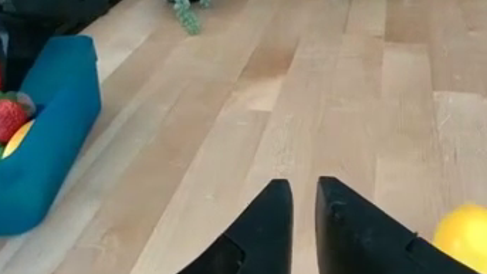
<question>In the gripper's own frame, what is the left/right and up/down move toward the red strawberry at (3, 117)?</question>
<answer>left 0.201 m and down 0.059 m</answer>
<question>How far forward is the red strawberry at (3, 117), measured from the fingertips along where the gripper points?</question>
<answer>around 0.232 m</answer>
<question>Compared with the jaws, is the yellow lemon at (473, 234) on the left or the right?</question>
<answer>right</answer>
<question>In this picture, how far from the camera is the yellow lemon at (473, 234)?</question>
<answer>around 0.240 m</answer>
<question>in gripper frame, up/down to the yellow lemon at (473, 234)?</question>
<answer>down 0.081 m</answer>
